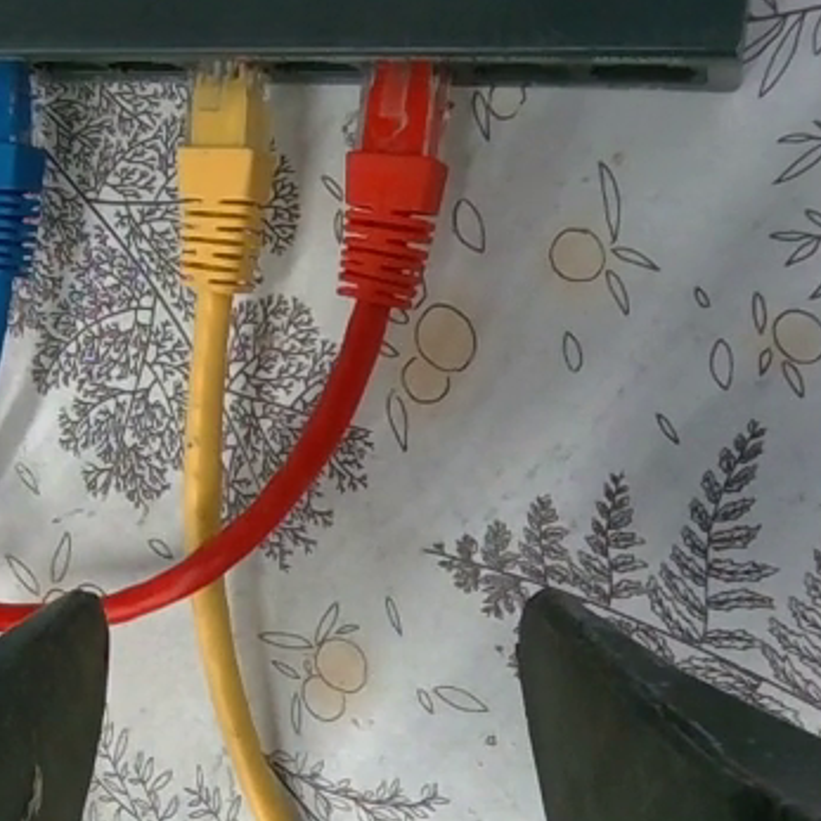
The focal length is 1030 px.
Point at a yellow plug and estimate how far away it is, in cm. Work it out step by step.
Location: (228, 157)
Edges: (225, 67), (225, 292)
Size in pixels = 292 - 67 = 225 px
Real size ≈ 3.3 cm
Depth = focal length · real size / size in pixels = 1030 · 3.3 / 225 = 15.1 cm
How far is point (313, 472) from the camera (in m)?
0.162
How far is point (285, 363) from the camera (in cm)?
17.8
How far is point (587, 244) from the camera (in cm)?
15.5
